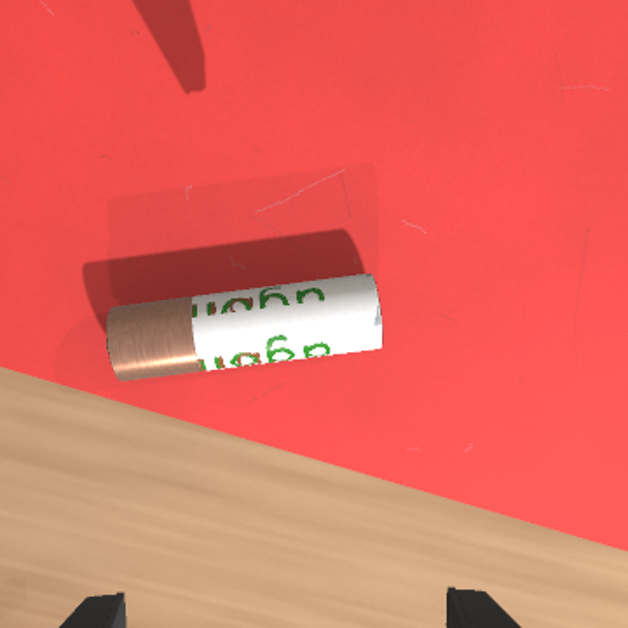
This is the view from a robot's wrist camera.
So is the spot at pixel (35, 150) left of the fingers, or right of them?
Left.
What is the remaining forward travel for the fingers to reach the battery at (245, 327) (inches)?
2.2 in.
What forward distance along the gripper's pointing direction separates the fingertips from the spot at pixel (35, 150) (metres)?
0.069 m.
